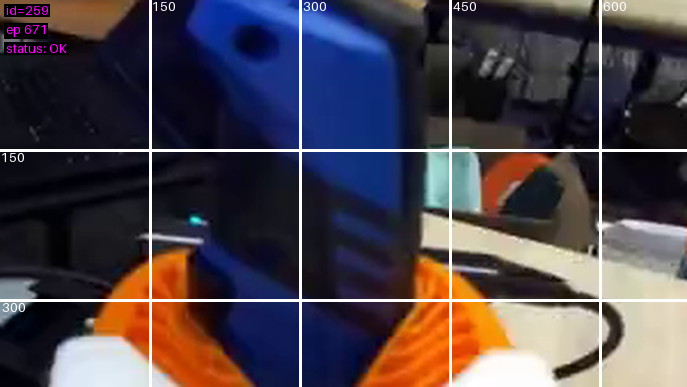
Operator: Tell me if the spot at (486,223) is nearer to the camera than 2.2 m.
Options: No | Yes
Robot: Yes
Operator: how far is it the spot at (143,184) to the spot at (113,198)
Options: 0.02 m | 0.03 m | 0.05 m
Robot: 0.03 m
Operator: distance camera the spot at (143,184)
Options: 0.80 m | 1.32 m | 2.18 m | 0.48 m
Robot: 0.80 m
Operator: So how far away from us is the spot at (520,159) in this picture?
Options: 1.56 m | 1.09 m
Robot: 1.09 m
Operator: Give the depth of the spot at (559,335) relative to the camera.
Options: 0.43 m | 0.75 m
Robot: 0.75 m
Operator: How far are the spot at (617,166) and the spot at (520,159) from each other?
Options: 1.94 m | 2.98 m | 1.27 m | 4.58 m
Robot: 1.94 m
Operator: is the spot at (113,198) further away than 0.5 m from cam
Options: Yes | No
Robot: Yes
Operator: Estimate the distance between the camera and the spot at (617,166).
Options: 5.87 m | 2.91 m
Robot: 2.91 m
